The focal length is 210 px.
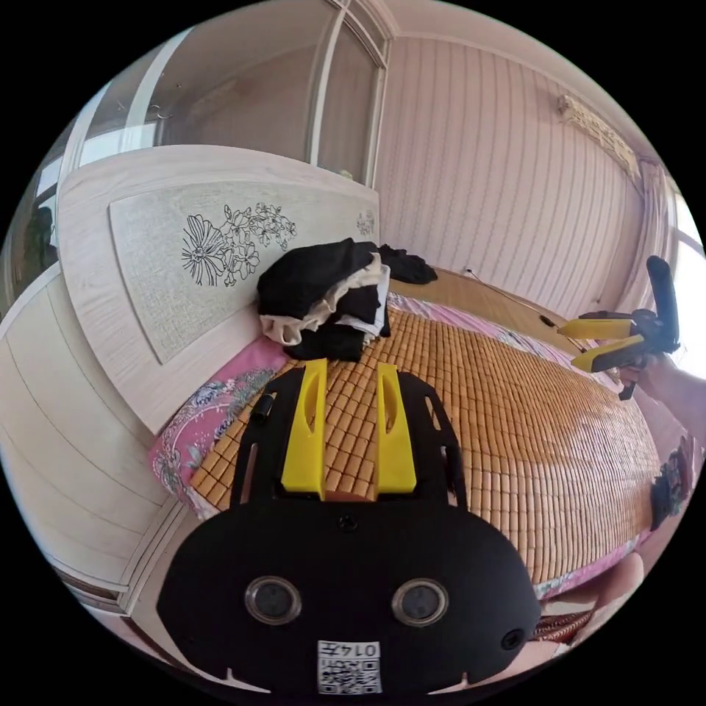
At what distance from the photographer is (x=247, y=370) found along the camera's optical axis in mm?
558

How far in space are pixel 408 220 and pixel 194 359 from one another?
199.7cm

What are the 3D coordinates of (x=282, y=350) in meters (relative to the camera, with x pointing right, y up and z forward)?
(-0.234, 0.035, 0.630)

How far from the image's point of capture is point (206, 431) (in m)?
0.40

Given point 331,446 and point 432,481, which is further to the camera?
point 331,446

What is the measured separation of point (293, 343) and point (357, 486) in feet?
1.40

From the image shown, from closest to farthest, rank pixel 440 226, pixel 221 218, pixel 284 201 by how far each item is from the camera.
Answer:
pixel 221 218
pixel 284 201
pixel 440 226

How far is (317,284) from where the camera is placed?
51.0 centimetres

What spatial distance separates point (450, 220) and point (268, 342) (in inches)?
74.90

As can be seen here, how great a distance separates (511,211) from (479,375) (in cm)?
181.4

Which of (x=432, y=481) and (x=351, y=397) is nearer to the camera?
(x=432, y=481)

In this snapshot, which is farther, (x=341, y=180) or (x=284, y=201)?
(x=341, y=180)

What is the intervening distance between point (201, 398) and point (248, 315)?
284mm

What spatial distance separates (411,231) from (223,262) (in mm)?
1821

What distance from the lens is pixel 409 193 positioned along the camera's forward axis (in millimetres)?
1466

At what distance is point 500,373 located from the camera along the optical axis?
2.390 feet

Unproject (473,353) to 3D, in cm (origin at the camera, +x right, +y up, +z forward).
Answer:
(49.6, 3.4, 79.5)

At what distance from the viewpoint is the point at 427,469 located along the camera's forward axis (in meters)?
0.07

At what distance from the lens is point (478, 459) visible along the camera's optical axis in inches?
17.54

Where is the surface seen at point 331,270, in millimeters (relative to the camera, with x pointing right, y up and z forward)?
(-65, 239, 513)

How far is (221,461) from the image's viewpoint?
364 mm

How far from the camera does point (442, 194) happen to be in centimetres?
139.2

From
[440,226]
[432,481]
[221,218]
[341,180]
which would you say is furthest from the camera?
[440,226]
